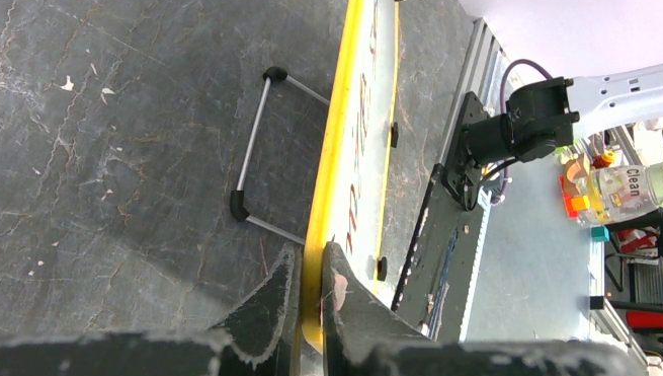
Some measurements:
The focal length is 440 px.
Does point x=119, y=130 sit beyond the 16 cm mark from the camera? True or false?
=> true
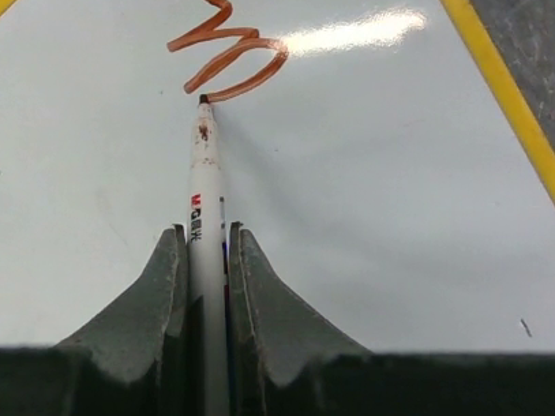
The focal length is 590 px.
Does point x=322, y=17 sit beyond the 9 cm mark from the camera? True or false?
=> true
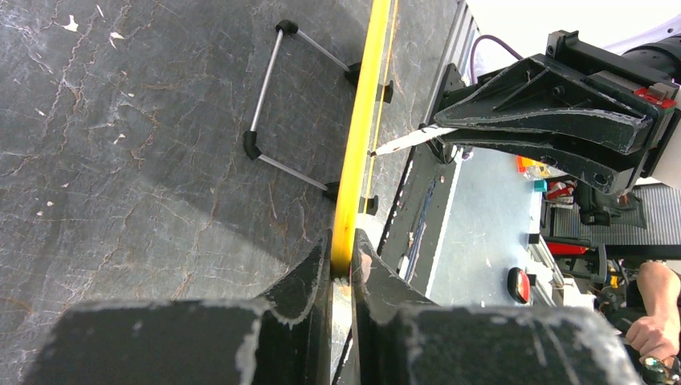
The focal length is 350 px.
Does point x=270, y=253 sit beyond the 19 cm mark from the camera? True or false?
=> true
